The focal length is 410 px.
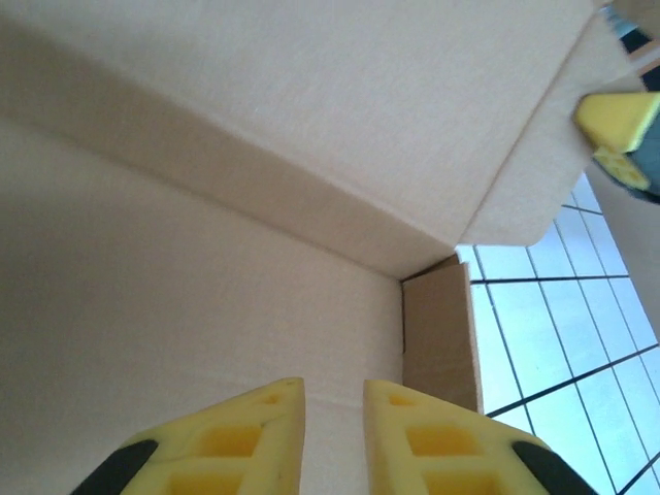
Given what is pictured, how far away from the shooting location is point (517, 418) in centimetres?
31.2

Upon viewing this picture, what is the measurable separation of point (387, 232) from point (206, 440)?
7.25 inches

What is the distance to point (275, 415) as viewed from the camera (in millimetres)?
73

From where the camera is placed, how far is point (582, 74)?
22.9 centimetres

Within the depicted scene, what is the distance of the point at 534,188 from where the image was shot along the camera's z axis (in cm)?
25.1

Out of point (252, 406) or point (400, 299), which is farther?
point (400, 299)

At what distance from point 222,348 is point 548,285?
0.365 m

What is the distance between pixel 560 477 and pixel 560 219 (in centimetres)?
53.2

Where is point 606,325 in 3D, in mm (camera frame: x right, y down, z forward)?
(332, 90, 481)

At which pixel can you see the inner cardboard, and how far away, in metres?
(259, 155), 0.190 metres

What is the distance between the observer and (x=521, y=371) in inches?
13.29

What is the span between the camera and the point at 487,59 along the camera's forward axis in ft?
0.688

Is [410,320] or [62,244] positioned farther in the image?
[410,320]

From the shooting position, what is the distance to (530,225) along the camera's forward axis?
0.263 metres

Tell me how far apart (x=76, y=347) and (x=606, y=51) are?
0.304 m

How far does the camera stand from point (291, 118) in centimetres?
18.7

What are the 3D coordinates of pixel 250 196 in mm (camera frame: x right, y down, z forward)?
(-42, -28, 217)

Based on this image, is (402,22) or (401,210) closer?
(402,22)
